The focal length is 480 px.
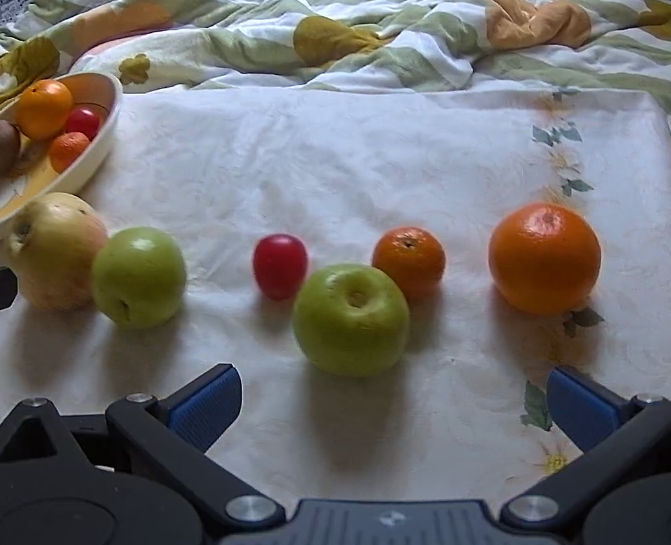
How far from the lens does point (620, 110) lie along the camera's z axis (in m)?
0.293

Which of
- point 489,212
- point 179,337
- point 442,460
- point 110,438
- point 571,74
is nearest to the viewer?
point 110,438

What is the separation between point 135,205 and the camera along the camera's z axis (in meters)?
0.308

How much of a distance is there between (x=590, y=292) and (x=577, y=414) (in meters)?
0.120

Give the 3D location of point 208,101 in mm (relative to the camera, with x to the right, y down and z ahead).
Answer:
(-108, -139, 373)

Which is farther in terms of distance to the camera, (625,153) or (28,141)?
(28,141)

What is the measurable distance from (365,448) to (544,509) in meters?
0.153

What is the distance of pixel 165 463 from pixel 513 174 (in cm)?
26.8

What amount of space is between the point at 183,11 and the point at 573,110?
0.824m

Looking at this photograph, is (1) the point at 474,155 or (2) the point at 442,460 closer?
(2) the point at 442,460

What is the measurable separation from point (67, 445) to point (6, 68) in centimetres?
114.9

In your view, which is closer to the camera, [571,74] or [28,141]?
[28,141]

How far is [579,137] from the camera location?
29.3 centimetres

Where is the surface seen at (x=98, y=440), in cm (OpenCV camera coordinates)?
(-4.7, 3.3, 8.3)

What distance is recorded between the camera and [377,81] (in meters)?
0.549

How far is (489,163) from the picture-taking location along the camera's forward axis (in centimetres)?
28.8

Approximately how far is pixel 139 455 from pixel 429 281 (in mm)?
171

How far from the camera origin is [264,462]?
20.3 centimetres

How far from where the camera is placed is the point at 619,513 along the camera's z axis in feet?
0.162

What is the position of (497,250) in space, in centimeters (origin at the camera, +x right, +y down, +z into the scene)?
(7.7, -1.0, 22.1)

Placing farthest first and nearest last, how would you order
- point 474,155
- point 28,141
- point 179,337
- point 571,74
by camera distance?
1. point 571,74
2. point 28,141
3. point 474,155
4. point 179,337

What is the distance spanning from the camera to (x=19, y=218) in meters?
0.236

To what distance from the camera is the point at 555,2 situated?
70.2 centimetres
